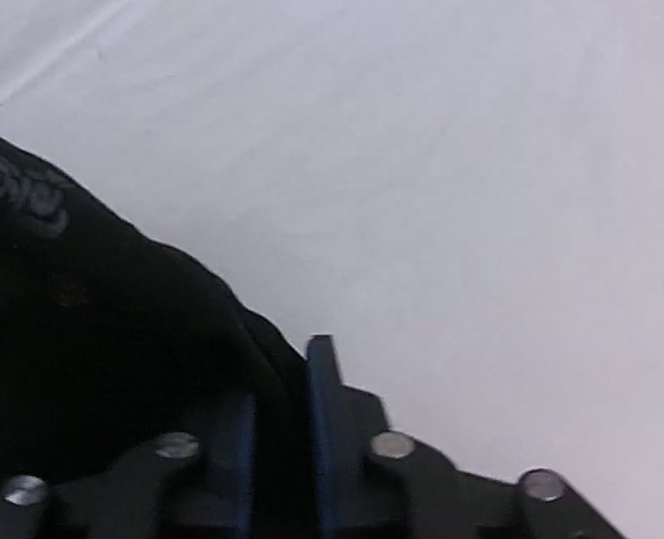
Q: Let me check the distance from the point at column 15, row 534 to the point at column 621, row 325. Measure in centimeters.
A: approximately 23.0 centimeters
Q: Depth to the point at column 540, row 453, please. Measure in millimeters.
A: approximately 175 millimeters
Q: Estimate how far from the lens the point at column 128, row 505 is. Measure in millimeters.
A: approximately 63 millimeters
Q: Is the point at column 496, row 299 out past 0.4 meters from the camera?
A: no
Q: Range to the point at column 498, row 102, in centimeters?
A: approximately 22.3 centimeters
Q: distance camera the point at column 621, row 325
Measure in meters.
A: approximately 0.202 meters
